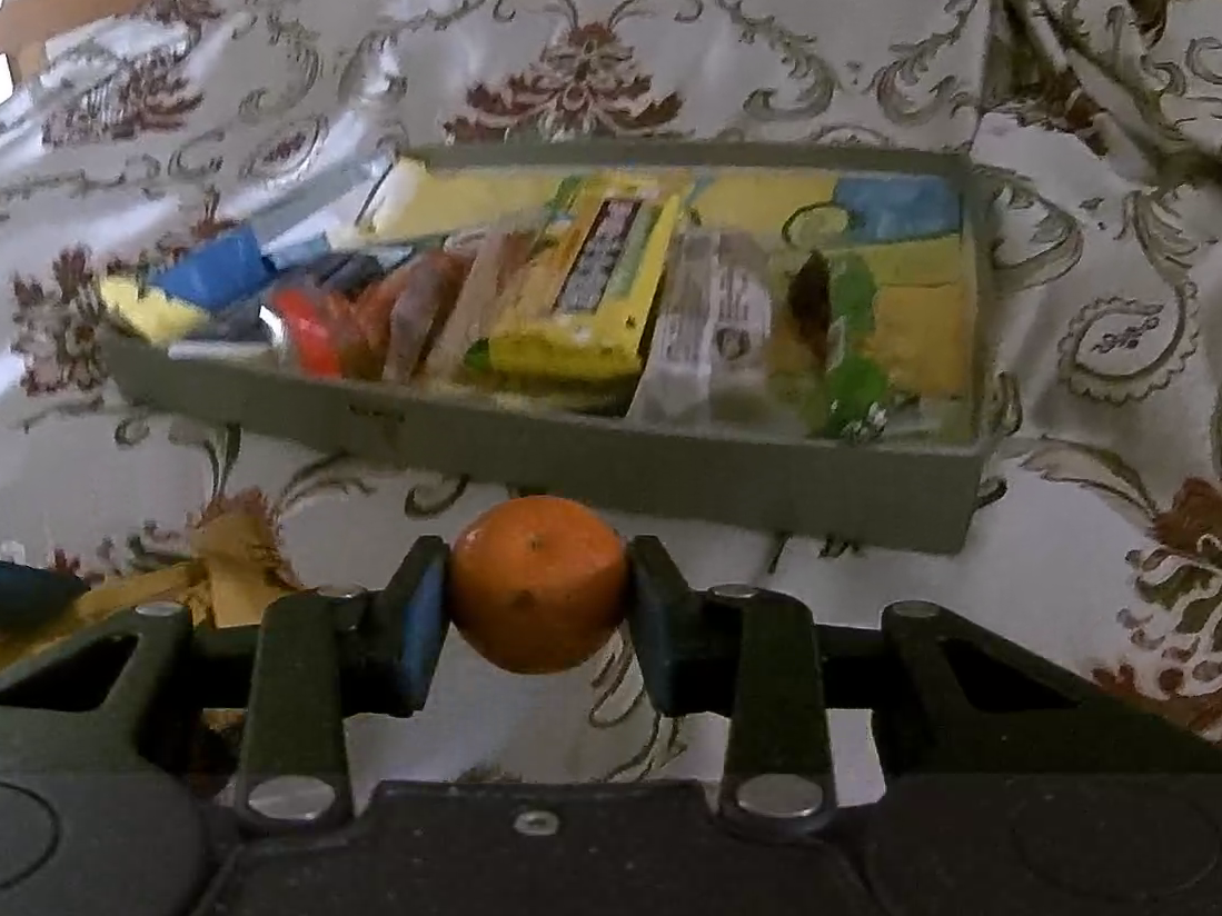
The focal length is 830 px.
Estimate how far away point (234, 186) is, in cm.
52.7
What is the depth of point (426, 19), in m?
0.613
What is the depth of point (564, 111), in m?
0.555
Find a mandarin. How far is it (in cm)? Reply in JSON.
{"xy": [537, 579], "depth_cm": 12.7}
